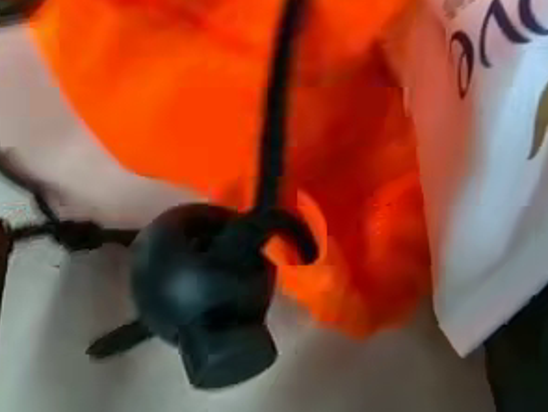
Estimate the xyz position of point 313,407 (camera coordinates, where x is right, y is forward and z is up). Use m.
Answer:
(0.005, 0.098, -0.026)

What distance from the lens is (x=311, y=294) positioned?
0.093 m

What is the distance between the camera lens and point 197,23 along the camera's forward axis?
113mm

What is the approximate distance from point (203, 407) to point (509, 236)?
49 millimetres

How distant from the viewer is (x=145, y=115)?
11.4cm

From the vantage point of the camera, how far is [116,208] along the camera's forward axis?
12.1cm

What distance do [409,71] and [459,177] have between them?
1.6 centimetres

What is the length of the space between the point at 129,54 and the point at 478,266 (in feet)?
0.212

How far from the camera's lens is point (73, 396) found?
10.7cm

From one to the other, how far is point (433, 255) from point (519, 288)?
1.0 cm

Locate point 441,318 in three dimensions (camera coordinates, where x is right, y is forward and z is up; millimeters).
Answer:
(18, 83, -12)

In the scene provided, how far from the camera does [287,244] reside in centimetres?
8.9

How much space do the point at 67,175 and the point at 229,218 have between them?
2.16 inches

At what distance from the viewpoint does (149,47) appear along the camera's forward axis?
114 mm

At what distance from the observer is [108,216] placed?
121mm

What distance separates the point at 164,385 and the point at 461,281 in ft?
0.152

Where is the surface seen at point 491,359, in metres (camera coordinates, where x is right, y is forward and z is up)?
(0.026, 0.093, -0.018)

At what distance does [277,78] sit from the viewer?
0.274 ft
